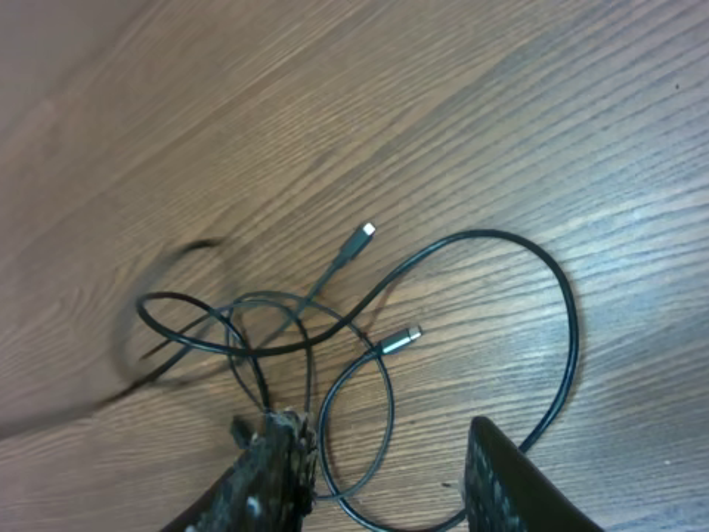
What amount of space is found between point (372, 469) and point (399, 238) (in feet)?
0.529

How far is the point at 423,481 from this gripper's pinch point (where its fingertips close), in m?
0.247

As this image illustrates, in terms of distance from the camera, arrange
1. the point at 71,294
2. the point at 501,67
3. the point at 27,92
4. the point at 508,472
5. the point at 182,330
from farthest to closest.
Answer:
1. the point at 27,92
2. the point at 71,294
3. the point at 182,330
4. the point at 501,67
5. the point at 508,472

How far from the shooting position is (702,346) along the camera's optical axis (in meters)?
0.238

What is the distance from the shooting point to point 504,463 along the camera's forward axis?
0.235 ft

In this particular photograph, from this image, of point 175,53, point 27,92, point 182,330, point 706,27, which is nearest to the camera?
point 706,27

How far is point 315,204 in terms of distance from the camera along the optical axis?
37.9 centimetres

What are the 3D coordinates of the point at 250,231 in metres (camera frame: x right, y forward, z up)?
(-0.086, 0.412, 0.029)

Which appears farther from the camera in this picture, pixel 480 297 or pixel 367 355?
pixel 367 355

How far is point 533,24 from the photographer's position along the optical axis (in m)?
0.300

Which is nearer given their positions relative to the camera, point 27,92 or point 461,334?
point 461,334

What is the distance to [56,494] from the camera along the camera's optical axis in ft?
1.701

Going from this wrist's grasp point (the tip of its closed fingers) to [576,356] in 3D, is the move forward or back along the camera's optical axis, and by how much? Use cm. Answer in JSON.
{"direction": "forward", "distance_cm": 17.5}

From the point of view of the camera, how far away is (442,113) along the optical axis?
1.080 feet

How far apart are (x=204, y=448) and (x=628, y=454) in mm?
327

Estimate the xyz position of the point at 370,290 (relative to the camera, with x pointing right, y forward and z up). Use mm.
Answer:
(12, 347, -18)

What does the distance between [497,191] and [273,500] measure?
27.1 centimetres

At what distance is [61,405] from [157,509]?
0.175 metres

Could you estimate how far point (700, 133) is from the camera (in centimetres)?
24.6

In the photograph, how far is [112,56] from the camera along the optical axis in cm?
54.2

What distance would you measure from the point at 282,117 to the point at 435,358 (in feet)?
0.769

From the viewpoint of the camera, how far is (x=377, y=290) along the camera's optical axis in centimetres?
34.3

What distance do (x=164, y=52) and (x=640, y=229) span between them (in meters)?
0.467

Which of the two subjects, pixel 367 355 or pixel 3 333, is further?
pixel 3 333

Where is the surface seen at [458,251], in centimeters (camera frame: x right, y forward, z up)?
(7.0, 31.4, 0.9)

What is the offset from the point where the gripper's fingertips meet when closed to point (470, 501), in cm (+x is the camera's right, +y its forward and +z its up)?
(1.4, -0.6, -1.0)

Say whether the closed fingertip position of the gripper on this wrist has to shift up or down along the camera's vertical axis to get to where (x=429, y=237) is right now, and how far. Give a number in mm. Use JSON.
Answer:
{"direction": "up", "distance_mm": 54}
